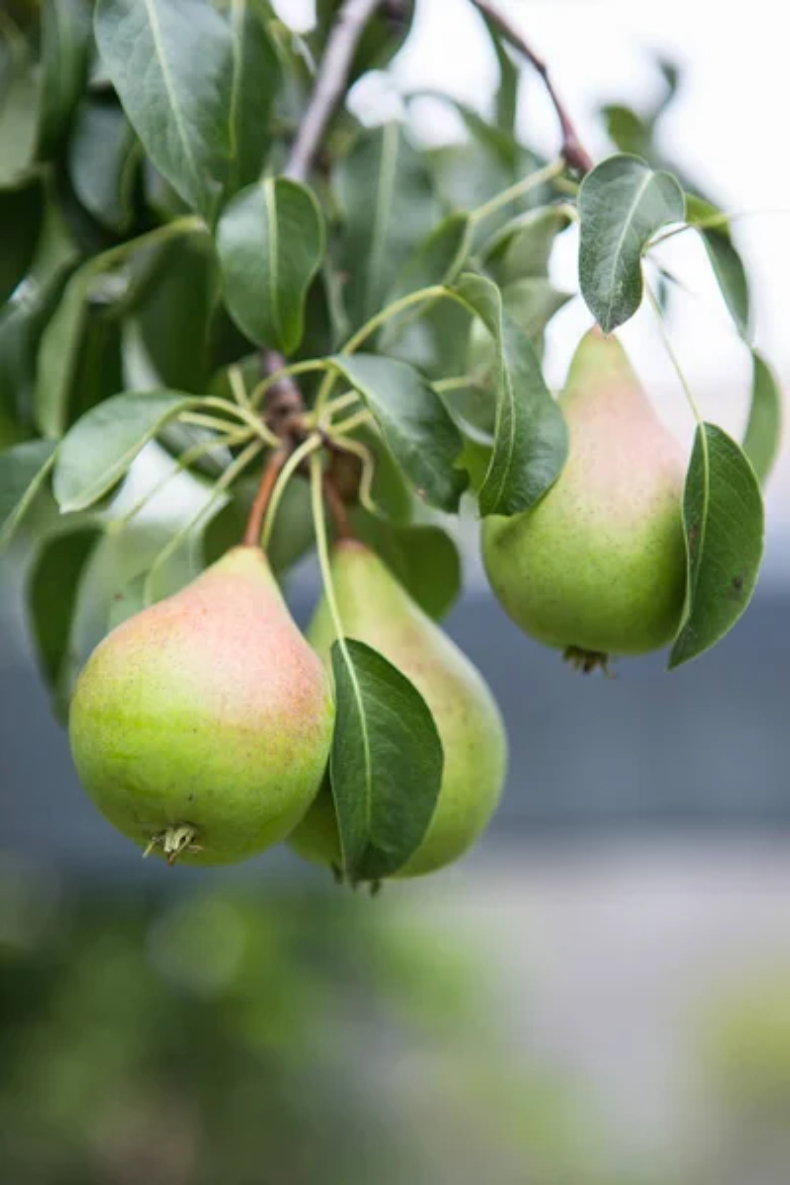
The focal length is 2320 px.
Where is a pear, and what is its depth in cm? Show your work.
Location: (443, 698)
Edges: (360, 544), (455, 860)
Apparent size = √((455 - 360)² + (860 - 544)²) = 330 px
True size ≈ 9.3 cm
Distance from the camera = focal length · true size / apparent size = 2320 · 9.3 / 330 = 65.4 cm
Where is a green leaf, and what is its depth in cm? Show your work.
Location: (717, 542)
Edges: (708, 648), (725, 433)
Apparent size = √((725 - 708)² + (648 - 433)²) = 216 px
True size ≈ 5.6 cm
Distance from the camera = focal length · true size / apparent size = 2320 · 5.6 / 216 = 60.1 cm
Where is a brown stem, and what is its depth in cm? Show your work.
Location: (265, 496)
Edges: (247, 546), (283, 445)
Apparent size = √((283 - 247)² + (546 - 445)²) = 107 px
True size ≈ 3.0 cm
Distance from the camera = focal length · true size / apparent size = 2320 · 3.0 / 107 = 65.0 cm
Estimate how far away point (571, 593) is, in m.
0.620
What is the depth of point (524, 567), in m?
0.627
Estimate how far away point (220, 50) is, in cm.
66.8
